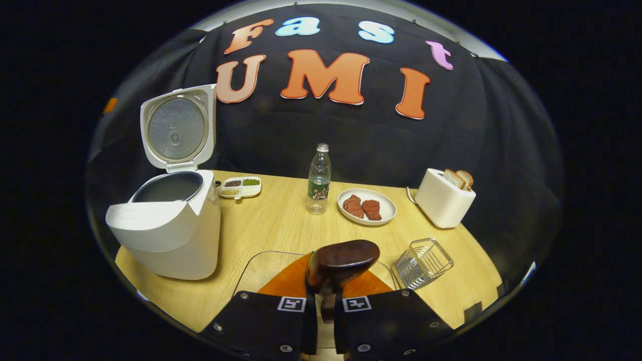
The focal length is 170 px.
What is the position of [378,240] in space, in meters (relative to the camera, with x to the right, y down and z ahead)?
(0.151, 0.172, 0.387)

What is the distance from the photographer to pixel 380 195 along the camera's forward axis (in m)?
0.580

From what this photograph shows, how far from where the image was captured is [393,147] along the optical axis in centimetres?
71.2

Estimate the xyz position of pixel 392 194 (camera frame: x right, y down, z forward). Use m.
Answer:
(0.305, 0.053, 0.648)

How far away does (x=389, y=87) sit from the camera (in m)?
0.556

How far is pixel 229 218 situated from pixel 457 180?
28.51 inches

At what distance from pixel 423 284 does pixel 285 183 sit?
2.028 ft

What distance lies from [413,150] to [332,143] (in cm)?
41.6

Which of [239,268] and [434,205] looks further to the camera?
[434,205]

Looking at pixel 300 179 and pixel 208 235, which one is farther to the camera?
pixel 300 179

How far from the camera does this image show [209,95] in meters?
0.238

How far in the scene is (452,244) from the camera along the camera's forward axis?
34.6 centimetres

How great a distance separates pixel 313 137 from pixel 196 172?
1.730 ft

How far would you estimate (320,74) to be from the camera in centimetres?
54.1

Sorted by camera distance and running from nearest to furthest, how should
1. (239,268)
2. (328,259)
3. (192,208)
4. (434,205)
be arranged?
(328,259) < (192,208) < (239,268) < (434,205)

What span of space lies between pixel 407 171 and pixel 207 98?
90.3 cm

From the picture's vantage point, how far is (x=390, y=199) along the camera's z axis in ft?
2.000

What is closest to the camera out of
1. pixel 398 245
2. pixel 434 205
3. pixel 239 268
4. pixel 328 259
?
pixel 328 259

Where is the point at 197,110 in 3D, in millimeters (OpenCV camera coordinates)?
(-294, -196, 255)

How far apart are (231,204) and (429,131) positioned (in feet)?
3.127

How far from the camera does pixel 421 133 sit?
0.660 m

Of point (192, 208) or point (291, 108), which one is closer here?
point (192, 208)

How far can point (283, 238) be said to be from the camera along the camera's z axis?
0.374 meters
